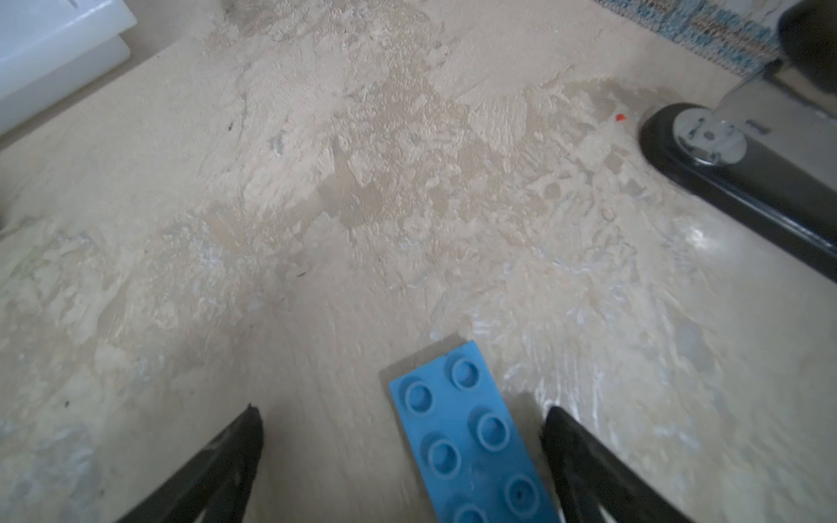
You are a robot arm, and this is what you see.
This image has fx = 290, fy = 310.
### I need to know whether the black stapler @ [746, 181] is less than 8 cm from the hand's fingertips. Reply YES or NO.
NO.

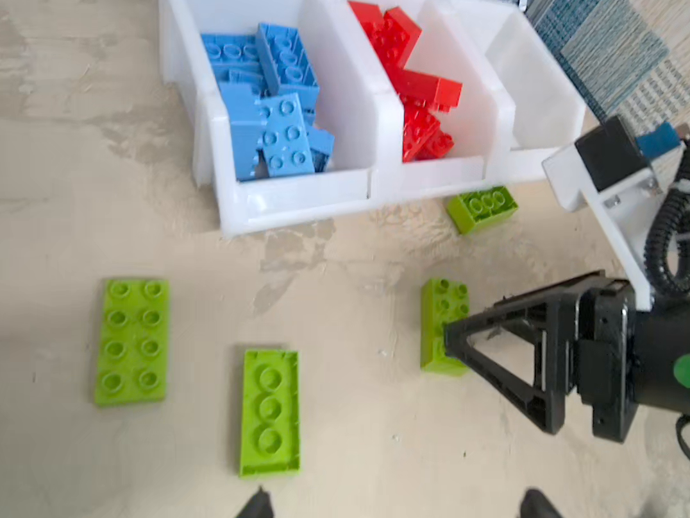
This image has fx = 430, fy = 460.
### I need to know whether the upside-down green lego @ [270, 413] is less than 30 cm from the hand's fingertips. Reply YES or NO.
YES.

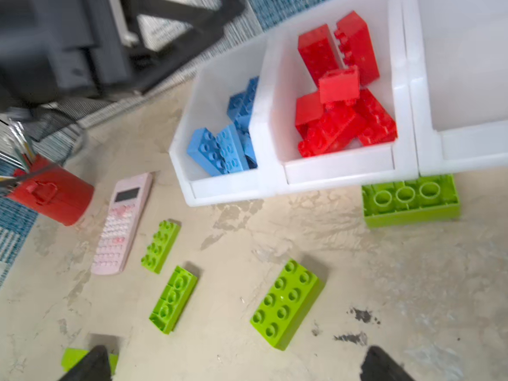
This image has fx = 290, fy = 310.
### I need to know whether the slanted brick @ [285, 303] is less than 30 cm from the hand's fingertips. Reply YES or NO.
YES.

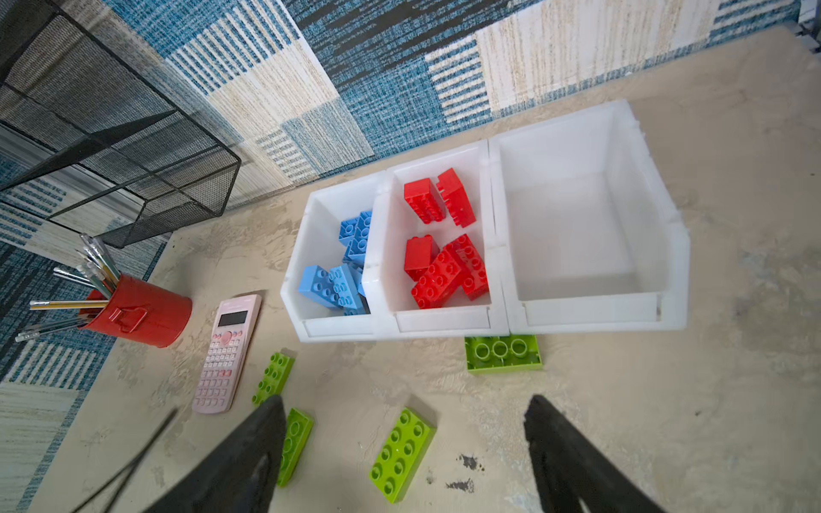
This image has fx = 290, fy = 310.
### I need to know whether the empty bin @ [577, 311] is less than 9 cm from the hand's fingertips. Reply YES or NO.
NO.

